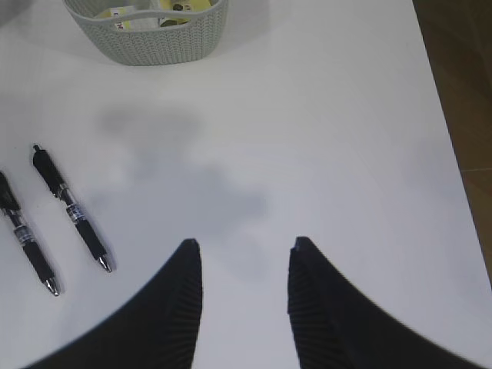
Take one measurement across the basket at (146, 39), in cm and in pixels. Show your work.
Actual size ≈ 13.1 cm
Opposite edges: (84, 33), (222, 33)
Size in the image = 222 - 84 = 138 px
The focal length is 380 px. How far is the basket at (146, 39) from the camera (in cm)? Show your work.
Distance from the camera = focal length * actual size / size in the image = 380 * 13.1 / 138 = 36.1 cm
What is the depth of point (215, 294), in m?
0.347
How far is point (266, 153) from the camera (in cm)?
39.1
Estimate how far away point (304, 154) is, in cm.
39.2
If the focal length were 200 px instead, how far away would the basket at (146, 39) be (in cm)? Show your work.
Distance from the camera = focal length * actual size / size in the image = 200 * 13.1 / 138 = 19.0 cm
